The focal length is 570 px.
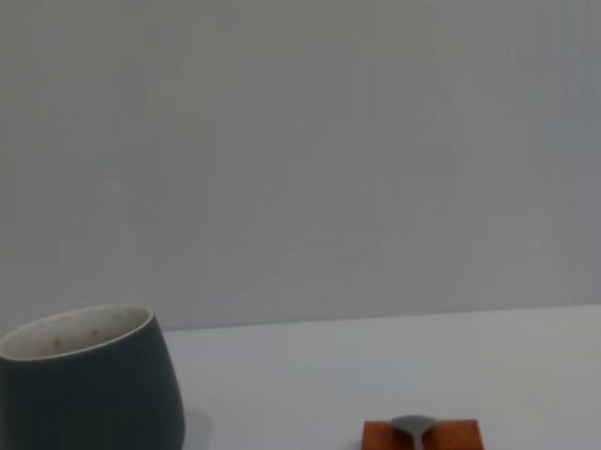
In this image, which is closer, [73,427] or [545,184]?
[73,427]

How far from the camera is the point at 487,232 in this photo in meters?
0.509

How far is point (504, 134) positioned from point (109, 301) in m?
0.394

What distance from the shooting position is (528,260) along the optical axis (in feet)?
1.679

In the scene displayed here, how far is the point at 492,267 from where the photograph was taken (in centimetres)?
51.5

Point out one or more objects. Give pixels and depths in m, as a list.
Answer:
- cup (89, 388): 0.275 m
- orange block (423, 436): 0.283 m

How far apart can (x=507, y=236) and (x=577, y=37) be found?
173 millimetres

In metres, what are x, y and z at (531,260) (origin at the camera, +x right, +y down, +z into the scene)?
(0.200, 0.030, 0.511)

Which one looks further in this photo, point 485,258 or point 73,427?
point 485,258

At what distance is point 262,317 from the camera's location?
1.779ft

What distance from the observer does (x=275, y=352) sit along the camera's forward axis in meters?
0.469

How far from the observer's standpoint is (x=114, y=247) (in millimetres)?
535

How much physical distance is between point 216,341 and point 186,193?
13.7 centimetres

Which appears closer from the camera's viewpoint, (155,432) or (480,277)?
(155,432)

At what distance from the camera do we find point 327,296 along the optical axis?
0.533m

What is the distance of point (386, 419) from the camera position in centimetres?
34.8

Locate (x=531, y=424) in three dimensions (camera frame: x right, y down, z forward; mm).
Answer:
(128, 113, 328)

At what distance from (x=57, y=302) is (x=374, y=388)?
1.087 ft
